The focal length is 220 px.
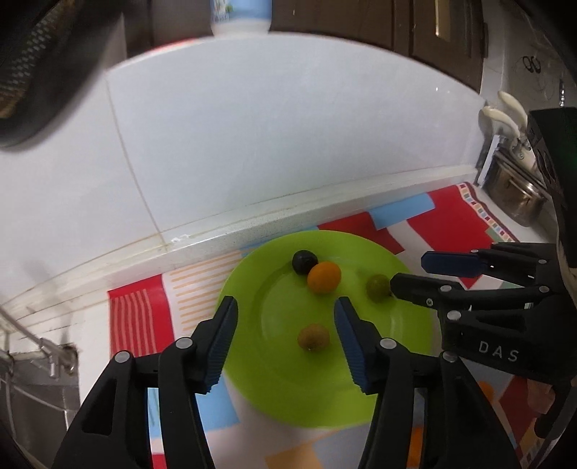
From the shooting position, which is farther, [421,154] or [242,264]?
[421,154]

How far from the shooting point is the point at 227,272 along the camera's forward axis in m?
0.245

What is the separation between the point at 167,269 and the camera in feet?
0.778

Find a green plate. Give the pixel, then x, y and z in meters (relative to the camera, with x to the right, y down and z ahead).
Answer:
(404, 332), at (0.118, 0.087, 0.186)

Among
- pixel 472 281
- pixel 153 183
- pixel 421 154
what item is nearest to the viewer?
pixel 153 183

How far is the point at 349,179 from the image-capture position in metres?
0.284

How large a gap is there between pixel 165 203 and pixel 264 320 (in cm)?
15.6

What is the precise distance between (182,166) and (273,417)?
233mm

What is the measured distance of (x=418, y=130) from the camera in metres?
0.264

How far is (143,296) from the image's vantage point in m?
0.217

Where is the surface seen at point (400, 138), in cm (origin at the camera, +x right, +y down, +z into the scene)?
(16.5, -15.4, 26.3)

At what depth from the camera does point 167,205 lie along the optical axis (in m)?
0.205

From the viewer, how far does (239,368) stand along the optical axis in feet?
0.542

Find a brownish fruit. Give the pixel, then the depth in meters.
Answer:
(313,336), 0.179 meters

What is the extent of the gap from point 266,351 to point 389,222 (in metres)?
0.250

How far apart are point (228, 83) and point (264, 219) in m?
0.156

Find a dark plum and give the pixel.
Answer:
(305, 262)

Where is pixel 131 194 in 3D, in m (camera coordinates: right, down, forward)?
(-0.153, -0.050, 0.177)

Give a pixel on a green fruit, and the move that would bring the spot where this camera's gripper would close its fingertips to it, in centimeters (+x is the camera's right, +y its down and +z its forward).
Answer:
(378,287), offset (9.4, 0.9, 7.9)

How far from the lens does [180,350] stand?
0.072m

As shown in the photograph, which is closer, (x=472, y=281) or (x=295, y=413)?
(x=295, y=413)
